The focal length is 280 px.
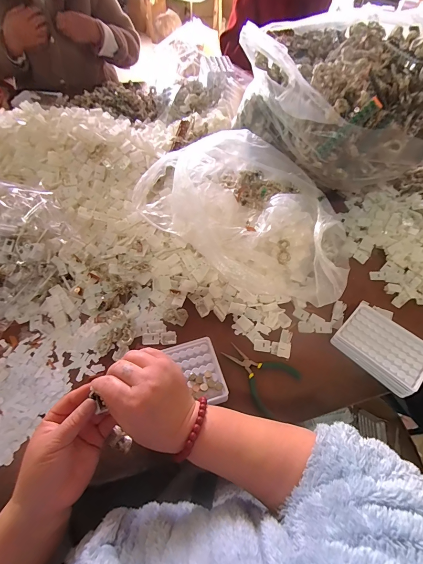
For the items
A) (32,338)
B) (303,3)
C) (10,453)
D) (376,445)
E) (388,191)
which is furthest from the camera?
(303,3)

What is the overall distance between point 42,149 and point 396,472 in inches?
30.54

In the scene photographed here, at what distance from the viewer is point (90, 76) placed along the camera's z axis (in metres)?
1.166

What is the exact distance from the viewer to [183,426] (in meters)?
0.288

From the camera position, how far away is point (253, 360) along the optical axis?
18.16 inches

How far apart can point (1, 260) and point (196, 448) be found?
0.458 meters

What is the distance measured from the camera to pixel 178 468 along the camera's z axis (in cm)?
45.3

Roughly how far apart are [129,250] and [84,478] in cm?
36.3

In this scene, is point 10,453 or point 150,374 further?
point 10,453

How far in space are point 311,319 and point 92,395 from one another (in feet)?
1.234

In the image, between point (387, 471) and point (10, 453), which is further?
point (10, 453)

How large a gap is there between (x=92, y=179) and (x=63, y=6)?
3.064ft

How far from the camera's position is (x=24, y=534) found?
27.8cm

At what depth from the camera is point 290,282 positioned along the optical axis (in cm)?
54.7

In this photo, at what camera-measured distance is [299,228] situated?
1.734ft

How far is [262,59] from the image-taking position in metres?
0.539

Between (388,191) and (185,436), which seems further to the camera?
(388,191)

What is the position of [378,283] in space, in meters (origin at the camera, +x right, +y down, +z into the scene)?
(0.344, 0.002, 0.576)

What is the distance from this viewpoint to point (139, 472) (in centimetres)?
37.5

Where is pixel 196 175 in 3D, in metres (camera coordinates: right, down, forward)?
(-0.027, -0.187, 0.495)

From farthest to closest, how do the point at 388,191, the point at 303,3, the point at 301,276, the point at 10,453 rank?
the point at 303,3 > the point at 388,191 > the point at 301,276 > the point at 10,453

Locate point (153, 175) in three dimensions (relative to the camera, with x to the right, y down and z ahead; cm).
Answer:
(-11.9, -21.7, 56.9)

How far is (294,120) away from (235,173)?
16.7 cm
